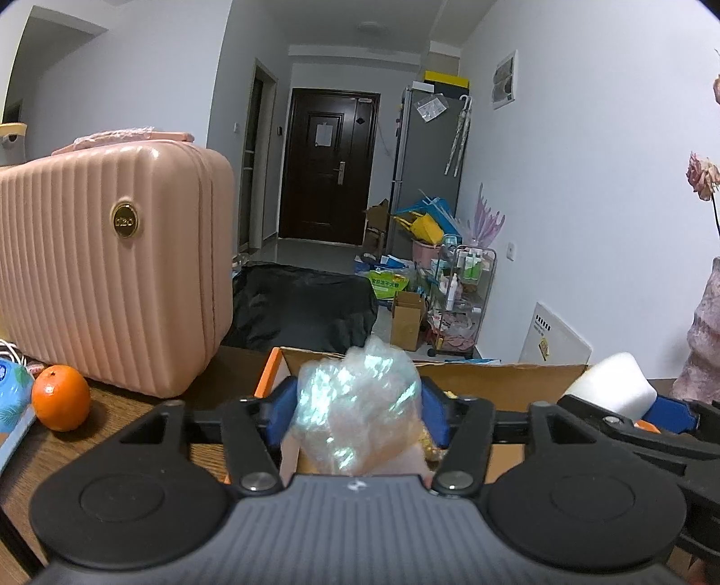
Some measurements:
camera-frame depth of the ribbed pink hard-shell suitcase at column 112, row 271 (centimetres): 21.8
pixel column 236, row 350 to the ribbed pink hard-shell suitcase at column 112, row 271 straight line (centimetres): 20.0
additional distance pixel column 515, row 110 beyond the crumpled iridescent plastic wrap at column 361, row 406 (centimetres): 140.2
